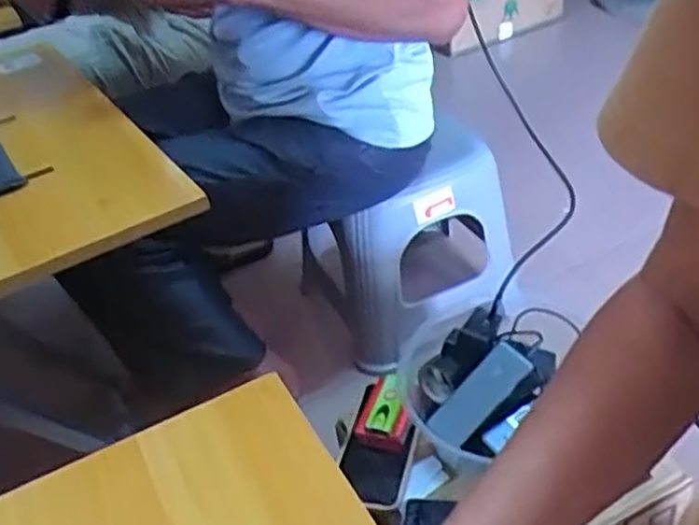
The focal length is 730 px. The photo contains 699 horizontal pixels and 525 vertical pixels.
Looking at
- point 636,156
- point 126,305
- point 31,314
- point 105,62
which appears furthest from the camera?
point 105,62

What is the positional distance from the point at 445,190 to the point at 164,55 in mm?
597

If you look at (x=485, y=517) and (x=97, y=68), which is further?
(x=97, y=68)

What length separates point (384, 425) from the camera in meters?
0.80

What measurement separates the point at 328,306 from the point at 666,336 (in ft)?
3.67

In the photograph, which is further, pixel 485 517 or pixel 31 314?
pixel 31 314

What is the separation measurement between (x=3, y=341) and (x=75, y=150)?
1.291 feet

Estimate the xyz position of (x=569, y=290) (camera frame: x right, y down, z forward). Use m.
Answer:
(0.405, 0.051, 1.345)

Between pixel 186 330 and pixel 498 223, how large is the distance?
0.51 m

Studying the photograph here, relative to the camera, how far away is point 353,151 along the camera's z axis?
883 mm

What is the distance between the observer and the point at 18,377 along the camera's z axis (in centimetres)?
109.8

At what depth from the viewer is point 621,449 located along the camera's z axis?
0.34m

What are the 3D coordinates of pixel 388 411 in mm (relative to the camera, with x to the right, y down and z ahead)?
(43, 164, 808)

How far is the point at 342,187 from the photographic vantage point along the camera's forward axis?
939 millimetres

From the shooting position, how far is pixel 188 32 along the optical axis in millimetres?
1280

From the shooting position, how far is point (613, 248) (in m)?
1.37

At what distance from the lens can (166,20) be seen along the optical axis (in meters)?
1.22

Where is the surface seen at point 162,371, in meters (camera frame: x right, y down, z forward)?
(-0.246, 0.143, 0.964)

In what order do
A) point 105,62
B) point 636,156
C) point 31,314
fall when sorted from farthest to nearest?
point 105,62, point 31,314, point 636,156

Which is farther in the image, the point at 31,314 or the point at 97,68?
the point at 97,68

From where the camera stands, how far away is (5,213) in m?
0.71

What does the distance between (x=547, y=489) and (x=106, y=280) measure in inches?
24.83

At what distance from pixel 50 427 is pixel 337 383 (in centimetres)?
41.1
